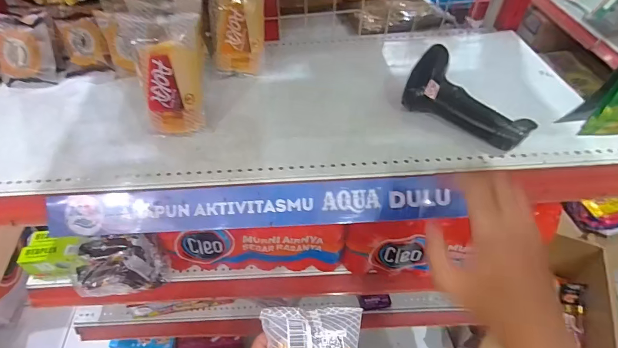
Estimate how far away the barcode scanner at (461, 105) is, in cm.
45.3
